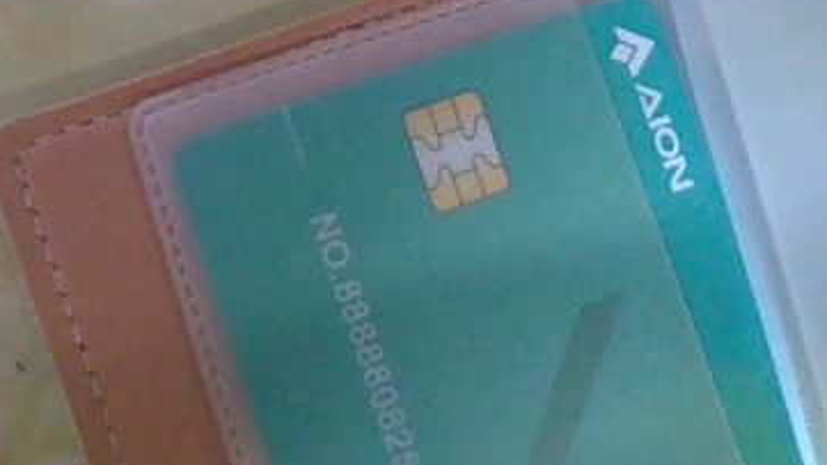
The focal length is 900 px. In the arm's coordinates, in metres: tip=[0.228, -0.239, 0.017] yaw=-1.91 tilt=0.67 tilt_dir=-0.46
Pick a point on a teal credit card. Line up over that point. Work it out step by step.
Teal credit card: at (489, 390)
Going straight down, the gripper lands at: (426, 390)
Gap right in the picture ≈ 0.008 m
Gap up in the picture ≈ 0.000 m
Picture right, in the arm's axes = (cos(yaw), sin(yaw)) = (cos(-1.91), sin(-1.91)) = (-0.333, -0.943)
Picture up, in the arm's axes = (-sin(yaw), cos(yaw)) = (0.943, -0.333)
Move = gap right × picture right + gap up × picture up = 0.008 × (-0.333, -0.943) + 0.000 × (0.943, -0.333) = (-0.003, -0.008) m
Target = tip + move = (0.228, -0.239) + (-0.003, -0.008) = (0.225, -0.247) m
Length of the move = √((-0.003)² + (-0.008)²) = 0.009 m
Lined up before moving (within 0.02 m)? 0.009 < 0.02, so yes
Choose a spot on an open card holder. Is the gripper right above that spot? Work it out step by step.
Open card holder: at (81, 321)
Going straight down, the gripper lands at: (426, 390)
Gap right in the picture ≈ -0.037 m
Gap up in the picture ≈ 0.007 m
Picture right, in the arm's axes = (cos(yaw), sin(yaw)) = (cos(-1.91), sin(-1.91)) = (-0.333, -0.943)
Picture up, in the arm's axes = (-sin(yaw), cos(yaw)) = (0.943, -0.333)
Move = gap right × picture right + gap up × picture up = -0.037 × (-0.333, -0.943) + 0.007 × (0.943, -0.333) = (0.019, 0.033) m
Target = tip + move = (0.228, -0.239) + (0.019, 0.033) = (0.247, -0.206) m
Length of the move = √(0.019² + 0.033²) = 0.038 m
Lined up (within 0.02 m)? 0.038 ≥ 0.02, so no
